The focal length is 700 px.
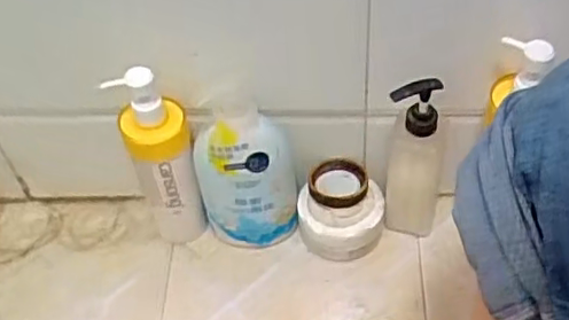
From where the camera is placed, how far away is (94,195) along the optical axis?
3.303 ft

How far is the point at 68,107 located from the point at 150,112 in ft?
0.45

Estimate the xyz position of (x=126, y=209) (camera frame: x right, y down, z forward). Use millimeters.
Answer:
(-202, 68, 979)

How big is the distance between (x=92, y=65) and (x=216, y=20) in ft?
0.70

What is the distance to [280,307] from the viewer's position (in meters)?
0.85

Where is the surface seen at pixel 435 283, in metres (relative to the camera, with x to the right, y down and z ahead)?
(0.190, 0.156, 0.864)

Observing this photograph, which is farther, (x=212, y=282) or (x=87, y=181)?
(x=87, y=181)

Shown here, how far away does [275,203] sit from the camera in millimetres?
852

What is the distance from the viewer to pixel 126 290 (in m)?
0.89

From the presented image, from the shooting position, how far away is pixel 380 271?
0.87 meters

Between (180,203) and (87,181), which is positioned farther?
(87,181)

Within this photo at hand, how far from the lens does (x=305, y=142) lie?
3.016 ft

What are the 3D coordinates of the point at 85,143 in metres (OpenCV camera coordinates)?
(-0.239, -0.017, 0.934)

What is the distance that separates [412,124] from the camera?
0.79 metres

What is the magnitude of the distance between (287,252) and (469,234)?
487mm

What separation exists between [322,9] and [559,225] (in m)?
0.66

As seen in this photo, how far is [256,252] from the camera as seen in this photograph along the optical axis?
91.1cm

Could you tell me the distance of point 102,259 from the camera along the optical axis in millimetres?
929

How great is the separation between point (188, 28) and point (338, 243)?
0.35 meters

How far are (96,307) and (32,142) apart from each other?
8.53 inches
